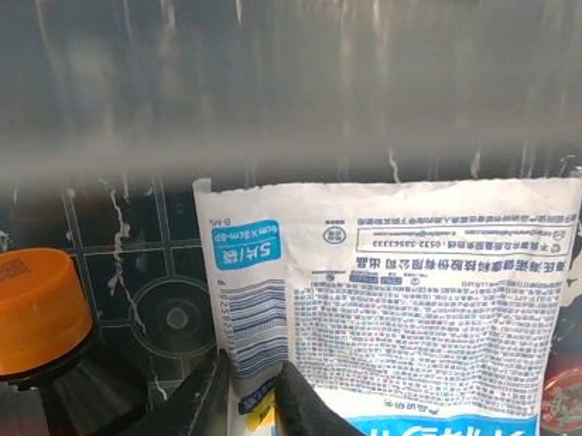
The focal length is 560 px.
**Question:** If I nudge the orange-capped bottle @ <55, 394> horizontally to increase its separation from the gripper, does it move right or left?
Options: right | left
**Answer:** left

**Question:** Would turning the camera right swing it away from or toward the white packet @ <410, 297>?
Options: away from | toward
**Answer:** toward

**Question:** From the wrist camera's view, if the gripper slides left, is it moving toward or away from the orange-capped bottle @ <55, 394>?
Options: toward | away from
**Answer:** toward

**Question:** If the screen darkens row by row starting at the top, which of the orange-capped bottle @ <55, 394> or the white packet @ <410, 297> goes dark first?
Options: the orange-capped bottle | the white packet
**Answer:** the white packet

